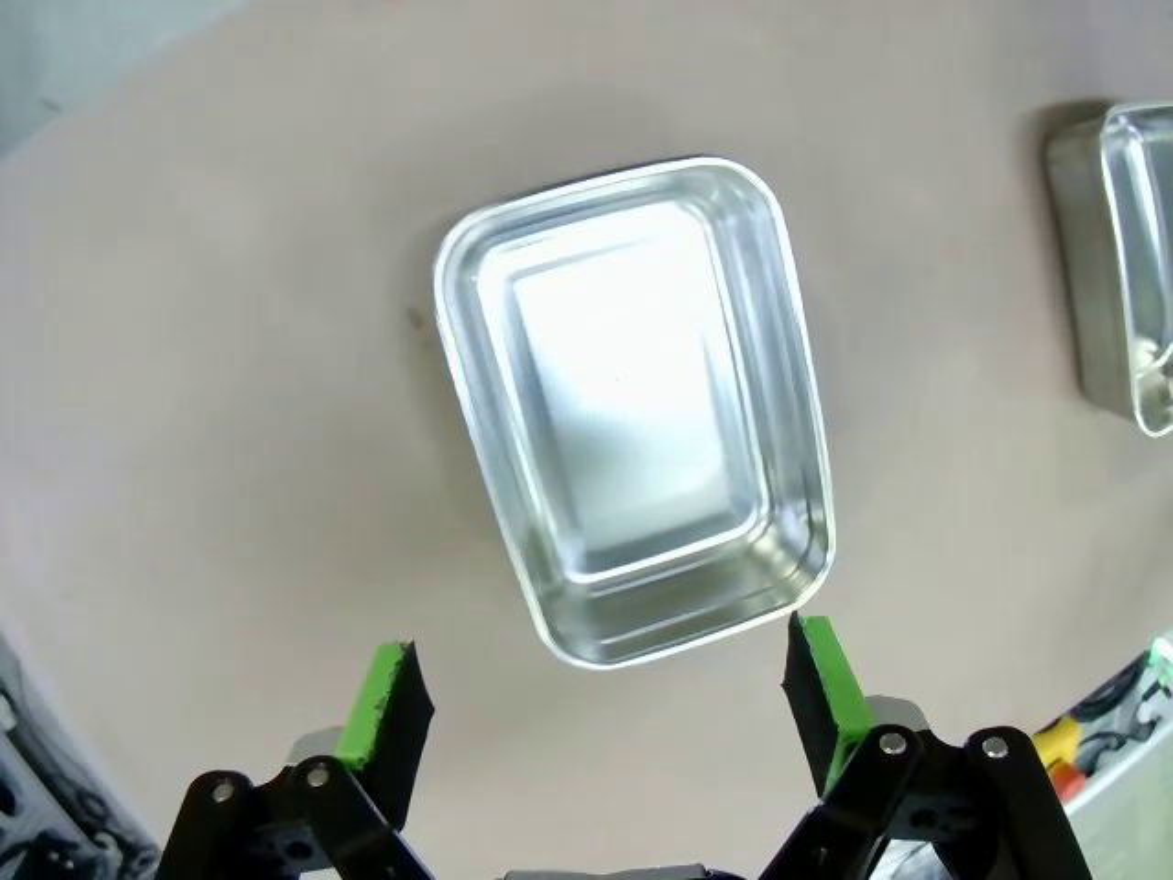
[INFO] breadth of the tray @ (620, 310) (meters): 0.131
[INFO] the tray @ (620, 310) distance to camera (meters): 0.282
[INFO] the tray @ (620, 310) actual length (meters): 0.192
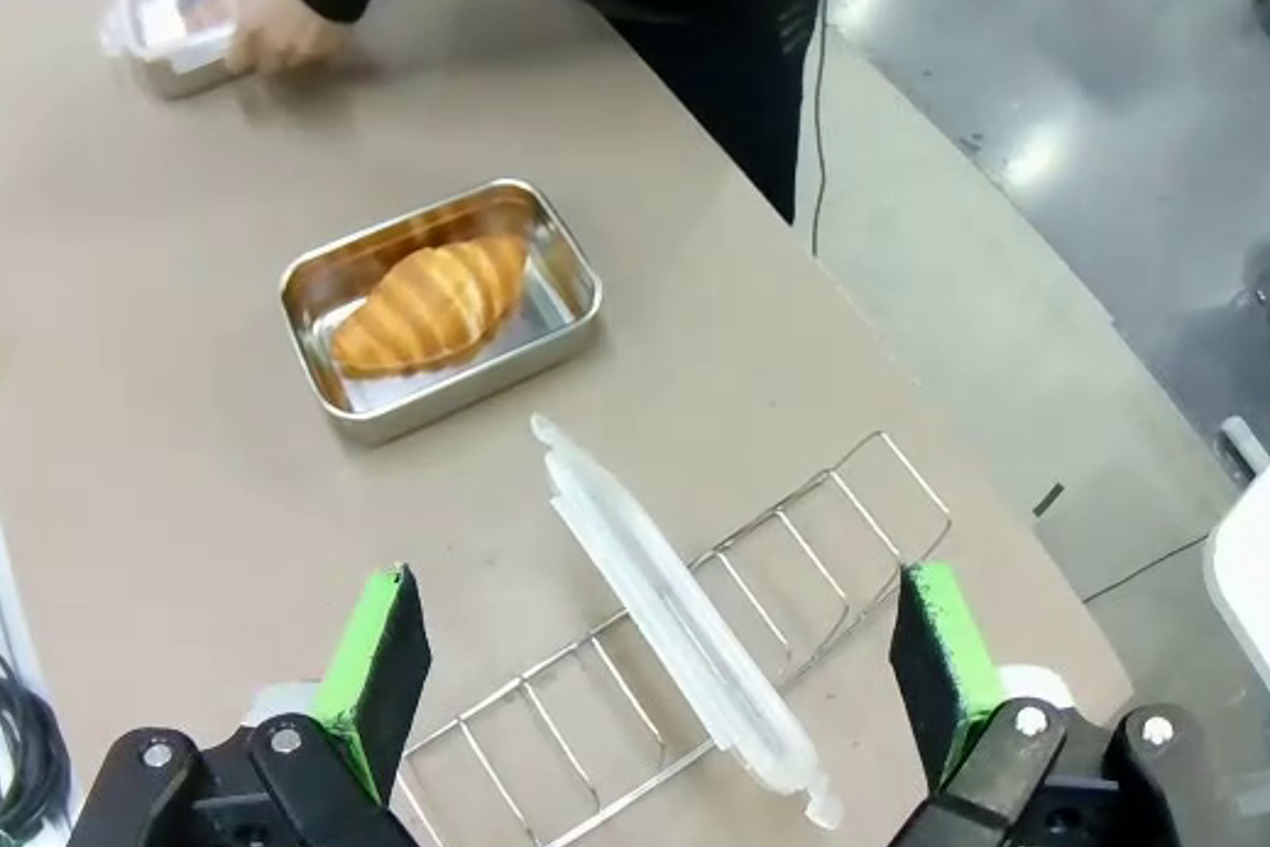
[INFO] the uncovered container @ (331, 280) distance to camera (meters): 0.563
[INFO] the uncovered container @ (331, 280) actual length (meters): 0.195
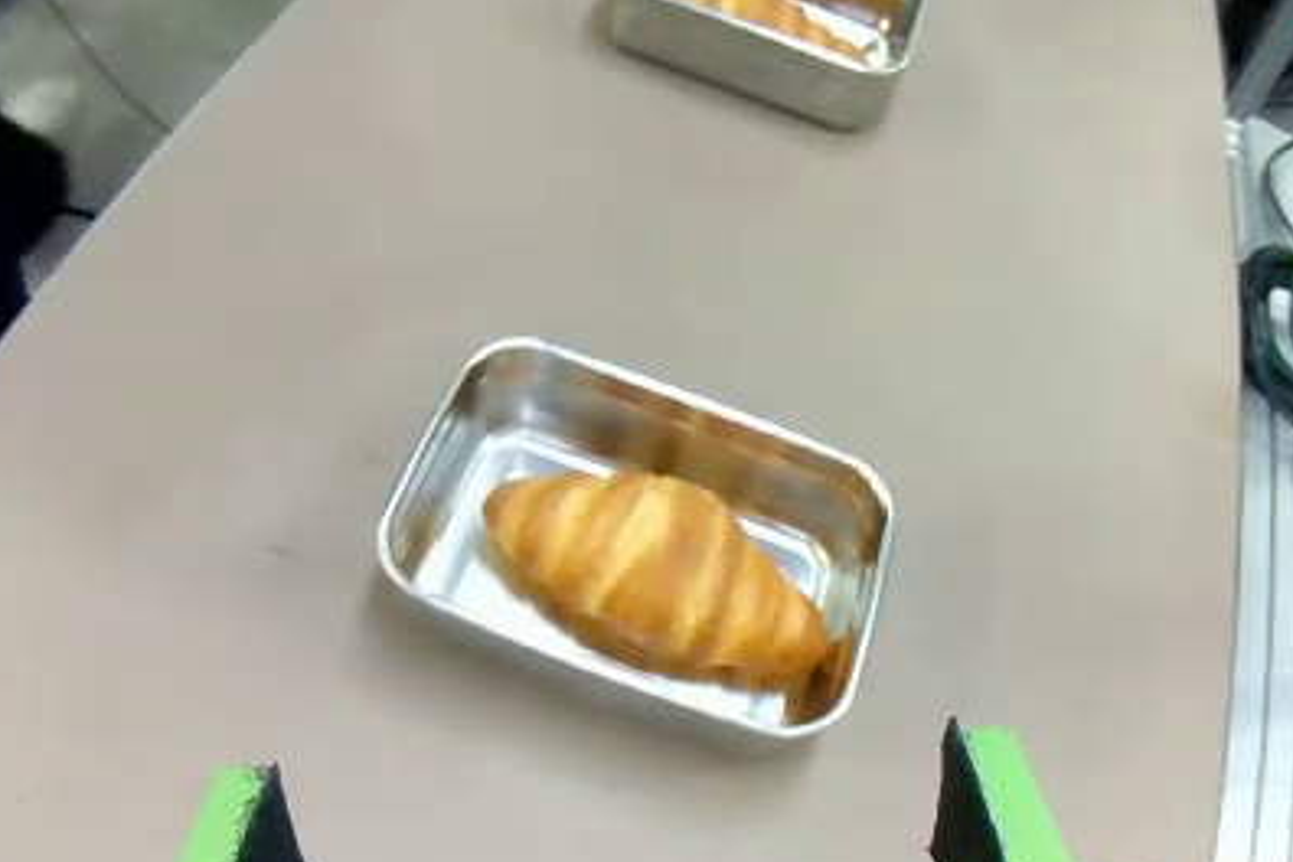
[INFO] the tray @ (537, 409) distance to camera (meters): 0.504
